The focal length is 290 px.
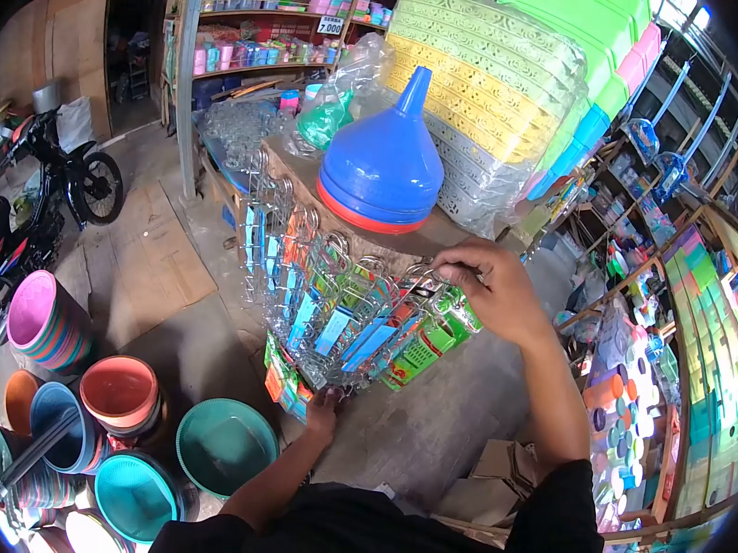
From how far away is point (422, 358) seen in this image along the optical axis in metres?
0.542

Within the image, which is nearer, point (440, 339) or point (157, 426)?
point (440, 339)

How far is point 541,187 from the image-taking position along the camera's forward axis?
0.500 meters

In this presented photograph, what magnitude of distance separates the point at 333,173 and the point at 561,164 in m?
0.459

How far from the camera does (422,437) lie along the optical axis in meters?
1.383

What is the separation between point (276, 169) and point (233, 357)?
48.04 inches

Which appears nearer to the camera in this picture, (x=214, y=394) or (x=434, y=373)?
(x=214, y=394)

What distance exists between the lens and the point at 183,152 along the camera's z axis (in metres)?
1.357

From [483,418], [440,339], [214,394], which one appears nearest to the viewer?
[440,339]

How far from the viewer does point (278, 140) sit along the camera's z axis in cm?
36.5

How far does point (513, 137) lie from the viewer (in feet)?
0.839

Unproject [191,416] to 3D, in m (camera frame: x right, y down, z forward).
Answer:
(-0.630, 0.501, 0.782)

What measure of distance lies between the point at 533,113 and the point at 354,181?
21.6cm

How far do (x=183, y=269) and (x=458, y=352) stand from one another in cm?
181.5

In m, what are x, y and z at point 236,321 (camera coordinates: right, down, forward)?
(-0.703, 0.239, 1.385)

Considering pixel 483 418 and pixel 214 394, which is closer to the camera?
pixel 214 394

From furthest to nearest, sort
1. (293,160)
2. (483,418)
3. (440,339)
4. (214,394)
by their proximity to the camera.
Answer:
(483,418) > (214,394) > (440,339) > (293,160)

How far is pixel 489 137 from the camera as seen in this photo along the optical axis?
27.9 centimetres

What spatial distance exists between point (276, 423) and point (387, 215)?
1.488 m

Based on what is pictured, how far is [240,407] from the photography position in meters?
0.896

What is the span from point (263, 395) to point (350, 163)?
1.383m

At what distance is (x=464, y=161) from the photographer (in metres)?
0.319

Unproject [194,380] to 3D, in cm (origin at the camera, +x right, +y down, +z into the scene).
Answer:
(-85.8, 51.5, 113.9)
